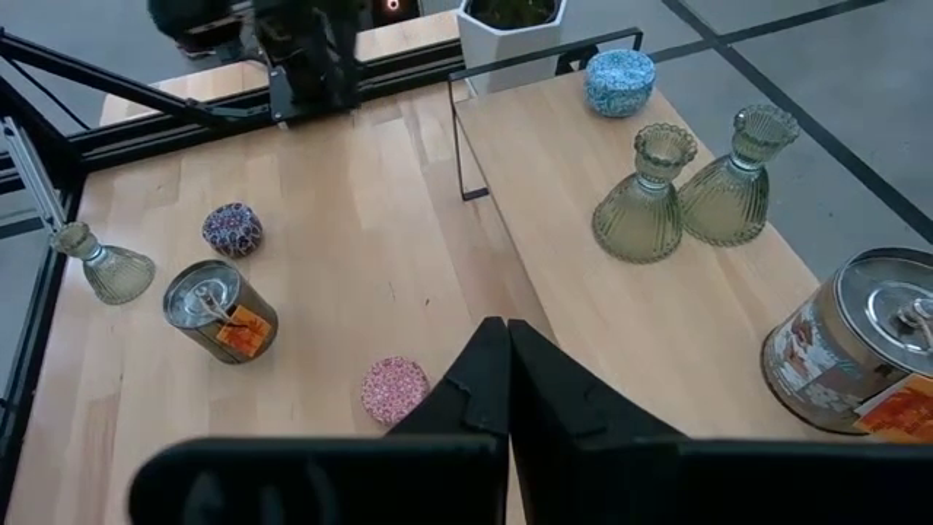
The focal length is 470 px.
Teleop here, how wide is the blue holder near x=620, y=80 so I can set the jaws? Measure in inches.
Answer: 2.3 inches
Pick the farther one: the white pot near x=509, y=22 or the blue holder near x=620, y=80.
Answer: the white pot
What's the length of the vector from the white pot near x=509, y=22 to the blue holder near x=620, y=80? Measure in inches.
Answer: 8.6 inches
